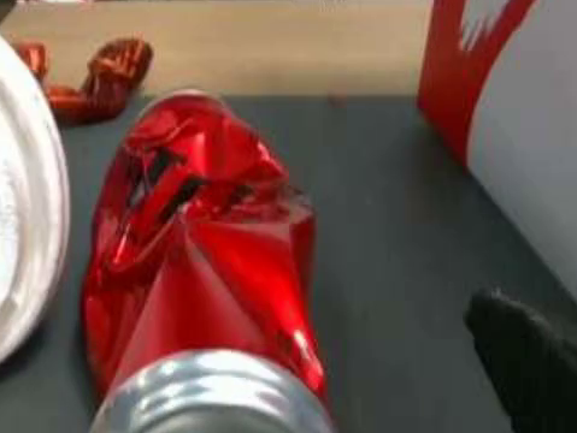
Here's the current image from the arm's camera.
### Tell me how much more distant the spot at (241,24) is than the spot at (573,131). Measure in cm. Reply in plain English.
Relative to the spot at (573,131), the spot at (241,24) is further back by 30.7 centimetres.

### quick q: the crushed red can near (198,319) farther from cam than the spot at (433,146)? Answer yes or no.
No.

### Which is at less depth: the spot at (433,338) or the spot at (520,58)? Reply in plain English.
The nearer to the camera, of the spot at (433,338) and the spot at (520,58), is the spot at (433,338).

### Camera-to-spot at (489,353) range (cm)? Reply in plain English.
The range from the camera to the spot at (489,353) is 12.5 centimetres.

### What is the distance between the crushed red can near (198,319) and the spot at (241,24), measured point to point (cm)? Reply in plain English.
A straight line from the crushed red can near (198,319) to the spot at (241,24) would be 42.3 centimetres long.

